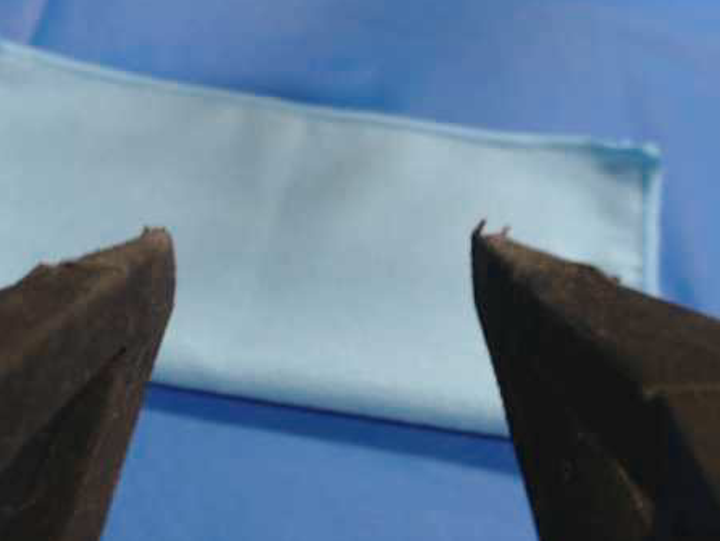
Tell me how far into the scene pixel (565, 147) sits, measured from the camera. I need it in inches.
16.7 in
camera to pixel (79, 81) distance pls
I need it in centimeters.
44.6 cm
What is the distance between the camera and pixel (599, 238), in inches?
15.6 in
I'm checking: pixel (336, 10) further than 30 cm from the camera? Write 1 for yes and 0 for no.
1
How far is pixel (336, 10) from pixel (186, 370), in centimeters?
21.7 cm
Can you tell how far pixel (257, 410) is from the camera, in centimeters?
34.9 cm
